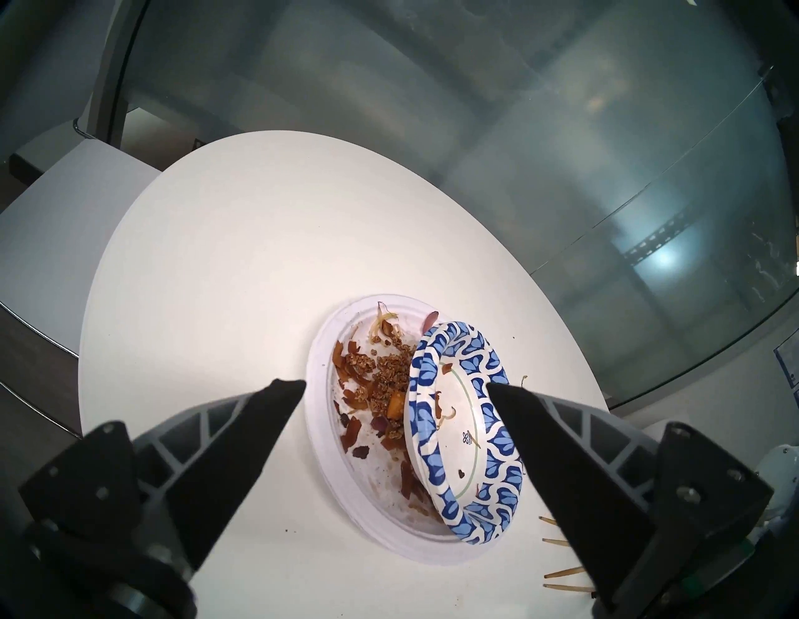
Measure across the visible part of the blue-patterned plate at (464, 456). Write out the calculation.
Physical span ≈ 16.4 cm
Edges: (443, 324), (478, 543)
Span in the image = √((478 - 443)² + (543 - 324)²) = 222 px
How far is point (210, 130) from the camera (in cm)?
76.8
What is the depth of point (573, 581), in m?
0.287
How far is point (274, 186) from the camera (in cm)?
35.4
